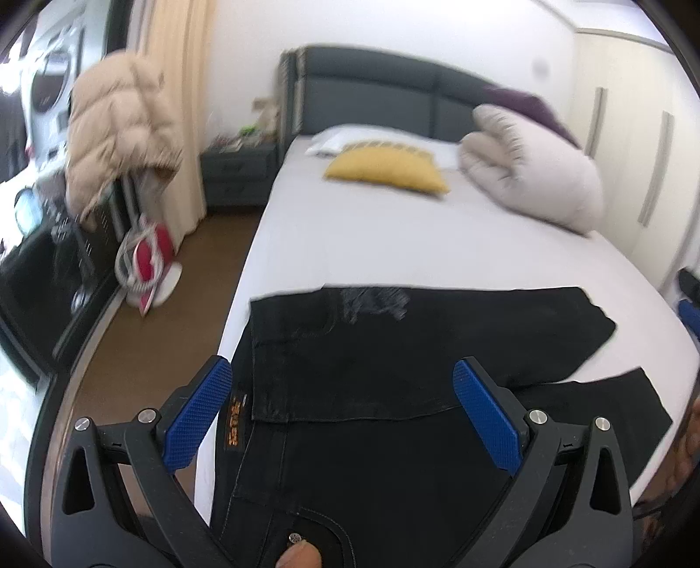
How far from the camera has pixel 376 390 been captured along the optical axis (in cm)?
25.1

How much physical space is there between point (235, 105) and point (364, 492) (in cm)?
205.5

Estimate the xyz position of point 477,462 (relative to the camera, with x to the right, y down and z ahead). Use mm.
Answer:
(124, 168, 187)

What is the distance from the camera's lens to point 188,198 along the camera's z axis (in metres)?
1.327

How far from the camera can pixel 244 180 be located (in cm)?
145.5

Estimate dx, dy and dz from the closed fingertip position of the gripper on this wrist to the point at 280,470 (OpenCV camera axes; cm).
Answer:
(-5.2, 11.8, 4.5)

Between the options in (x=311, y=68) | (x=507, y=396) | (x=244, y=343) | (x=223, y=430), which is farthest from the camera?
(x=311, y=68)

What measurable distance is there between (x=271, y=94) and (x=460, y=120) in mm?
1346

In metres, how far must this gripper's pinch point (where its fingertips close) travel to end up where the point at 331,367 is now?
0.146

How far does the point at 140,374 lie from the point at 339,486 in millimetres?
967

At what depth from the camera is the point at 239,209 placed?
5.443 ft

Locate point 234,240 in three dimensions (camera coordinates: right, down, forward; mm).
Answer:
(-626, -232, 1427)

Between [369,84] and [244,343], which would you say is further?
[369,84]

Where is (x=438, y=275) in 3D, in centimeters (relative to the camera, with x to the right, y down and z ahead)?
(18.0, -1.3, 50.2)

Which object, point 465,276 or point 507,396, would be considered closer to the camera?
point 507,396

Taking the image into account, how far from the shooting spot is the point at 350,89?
55.82 inches

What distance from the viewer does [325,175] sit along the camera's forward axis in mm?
857

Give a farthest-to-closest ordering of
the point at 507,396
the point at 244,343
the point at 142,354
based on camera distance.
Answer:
the point at 142,354 > the point at 244,343 > the point at 507,396

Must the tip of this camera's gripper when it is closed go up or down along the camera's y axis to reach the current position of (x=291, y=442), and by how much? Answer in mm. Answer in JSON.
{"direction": "down", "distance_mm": 103}

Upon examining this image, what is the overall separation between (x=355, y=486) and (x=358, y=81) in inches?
75.23

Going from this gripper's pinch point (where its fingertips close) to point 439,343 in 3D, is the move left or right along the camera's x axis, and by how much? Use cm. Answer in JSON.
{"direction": "right", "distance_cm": 11.7}

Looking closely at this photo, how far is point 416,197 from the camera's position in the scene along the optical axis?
83.4cm

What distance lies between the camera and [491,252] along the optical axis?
0.611 metres

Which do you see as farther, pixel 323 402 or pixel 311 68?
pixel 311 68

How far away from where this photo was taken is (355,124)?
5.029 ft

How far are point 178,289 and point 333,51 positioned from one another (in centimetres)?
166.7

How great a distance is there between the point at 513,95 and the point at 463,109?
0.833 meters
